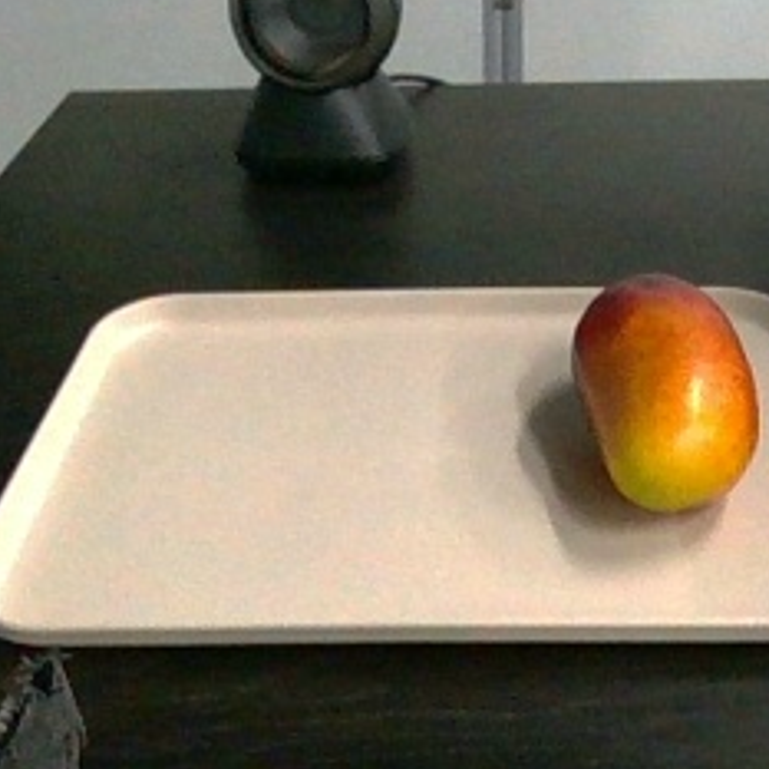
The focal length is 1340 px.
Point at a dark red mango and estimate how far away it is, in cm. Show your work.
Location: (665, 391)
Opposite edges: (585, 418), (749, 368)
Size in pixels = √((749 − 585)² + (418 − 368)²) = 171 px
True size ≈ 5.8 cm
Distance from the camera = focal length × true size / size in pixels = 1340 × 5.8 / 171 = 45.5 cm
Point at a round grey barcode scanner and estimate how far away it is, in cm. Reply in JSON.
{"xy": [321, 51], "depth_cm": 71.3}
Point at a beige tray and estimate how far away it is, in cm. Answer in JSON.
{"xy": [295, 483], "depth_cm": 48.6}
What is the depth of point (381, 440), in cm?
50.9
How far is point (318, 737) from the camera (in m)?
0.39
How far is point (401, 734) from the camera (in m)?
0.39
